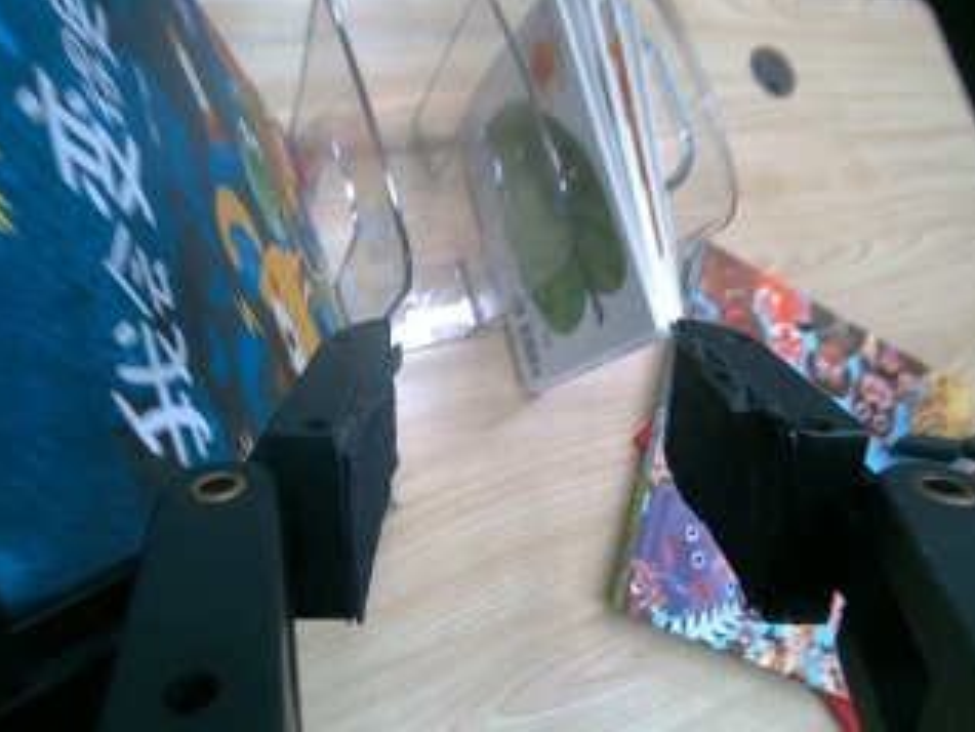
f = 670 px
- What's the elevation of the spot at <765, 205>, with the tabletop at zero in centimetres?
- 0.0cm
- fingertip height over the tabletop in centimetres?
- 26.6cm
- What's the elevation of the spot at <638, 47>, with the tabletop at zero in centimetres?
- 13.2cm
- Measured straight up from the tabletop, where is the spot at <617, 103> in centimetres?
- 13.5cm
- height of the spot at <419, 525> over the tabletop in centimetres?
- 0.0cm
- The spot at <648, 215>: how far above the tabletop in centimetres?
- 13.3cm
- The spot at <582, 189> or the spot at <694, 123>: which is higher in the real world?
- the spot at <694, 123>
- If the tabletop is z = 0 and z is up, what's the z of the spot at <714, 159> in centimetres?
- 14.2cm
